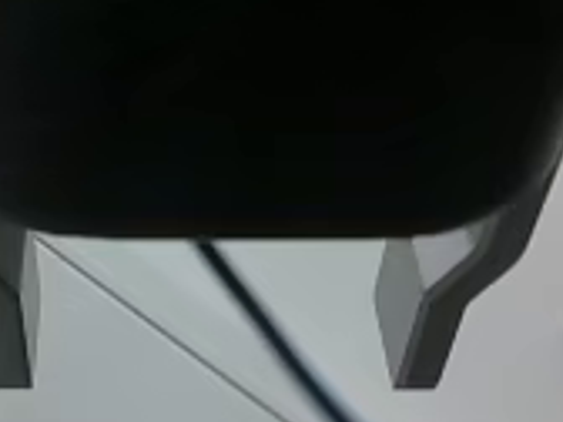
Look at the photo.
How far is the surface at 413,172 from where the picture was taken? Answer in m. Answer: 0.090
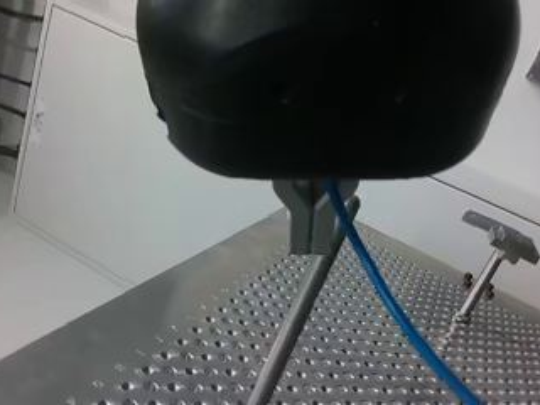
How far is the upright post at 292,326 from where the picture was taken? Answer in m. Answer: 0.280
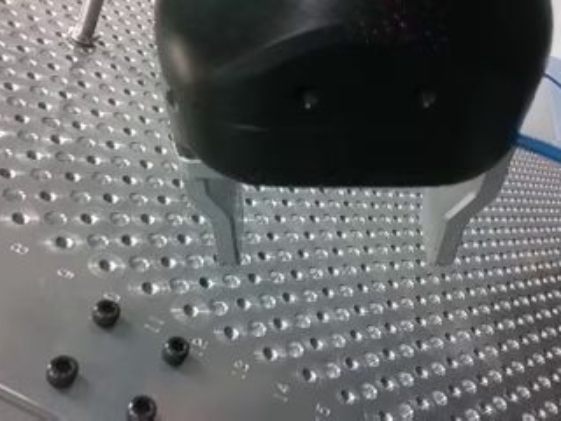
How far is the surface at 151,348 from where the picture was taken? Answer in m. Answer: 0.208
